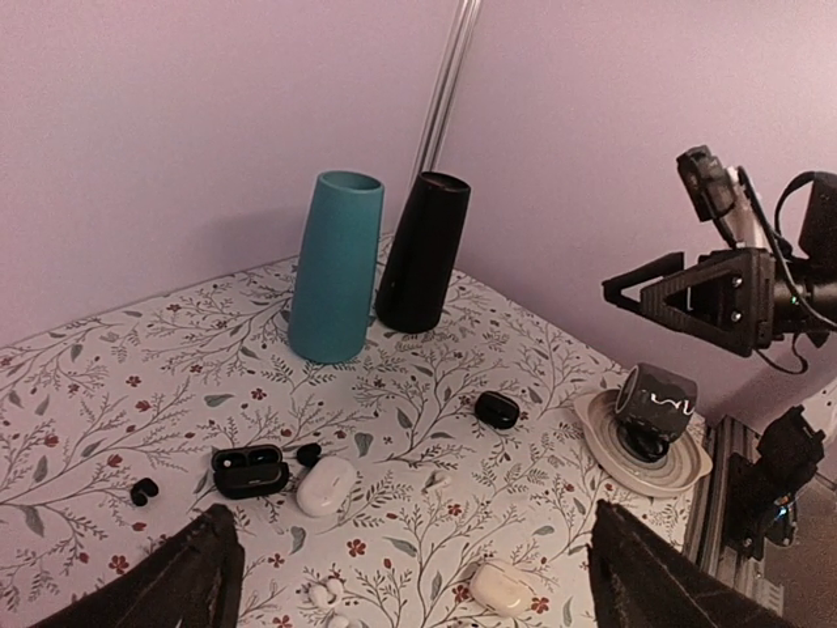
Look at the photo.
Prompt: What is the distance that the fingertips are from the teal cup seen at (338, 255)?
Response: I'd put it at 38.4 cm.

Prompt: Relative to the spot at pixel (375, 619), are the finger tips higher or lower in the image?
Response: The finger tips are higher in the image.

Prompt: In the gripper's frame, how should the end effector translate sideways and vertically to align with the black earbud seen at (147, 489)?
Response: Shift 22.7 cm left and 18.6 cm down.

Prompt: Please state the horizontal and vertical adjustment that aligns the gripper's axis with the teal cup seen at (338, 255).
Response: Move the gripper 8.0 cm left and 6.0 cm down.

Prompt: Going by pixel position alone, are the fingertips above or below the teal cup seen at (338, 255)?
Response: In the camera image, the fingertips are below the teal cup seen at (338, 255).

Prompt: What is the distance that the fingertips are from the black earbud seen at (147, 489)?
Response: I'd put it at 33.0 cm.

